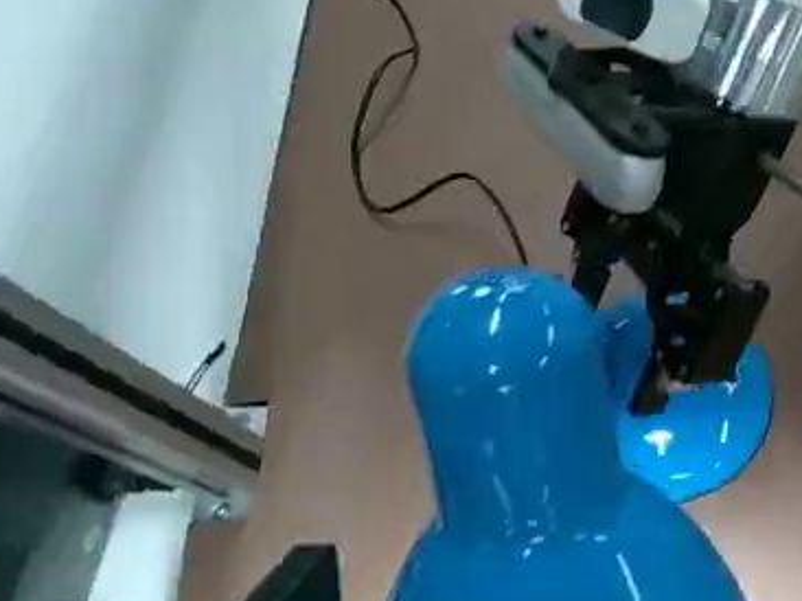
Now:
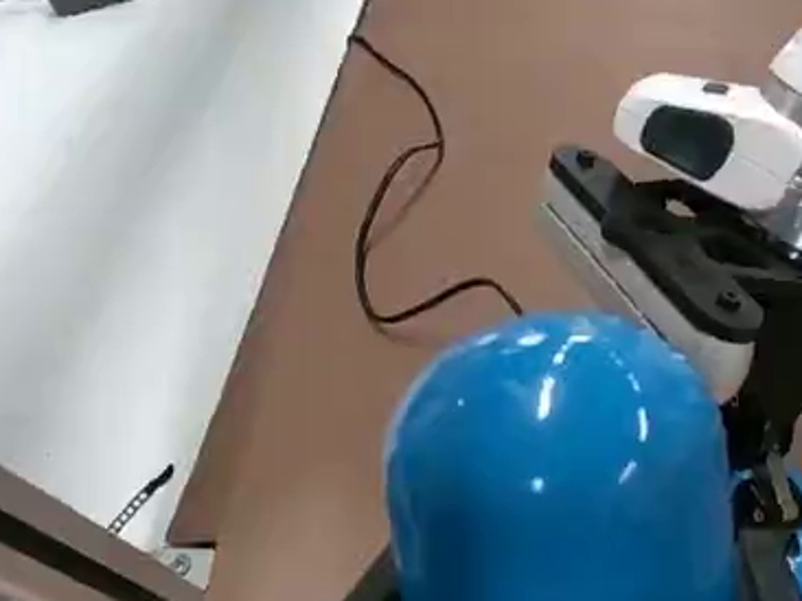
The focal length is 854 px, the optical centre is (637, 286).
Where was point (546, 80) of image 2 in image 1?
out of view
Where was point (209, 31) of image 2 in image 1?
out of view
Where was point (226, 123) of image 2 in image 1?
[216, 39]
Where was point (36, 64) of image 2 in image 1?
out of view
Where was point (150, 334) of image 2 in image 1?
[180, 235]
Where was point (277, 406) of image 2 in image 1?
[300, 289]
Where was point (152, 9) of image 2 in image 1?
out of view
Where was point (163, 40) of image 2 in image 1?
out of view
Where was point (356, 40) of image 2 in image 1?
out of view
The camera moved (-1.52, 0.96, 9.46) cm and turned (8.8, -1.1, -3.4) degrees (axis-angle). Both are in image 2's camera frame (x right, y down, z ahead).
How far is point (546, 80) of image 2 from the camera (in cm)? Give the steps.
In image 1: out of view, so can't triangulate
Depth ≈ 66.9 cm
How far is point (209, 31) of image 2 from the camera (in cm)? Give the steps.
In image 1: out of view, so can't triangulate
Depth ≈ 75.7 cm
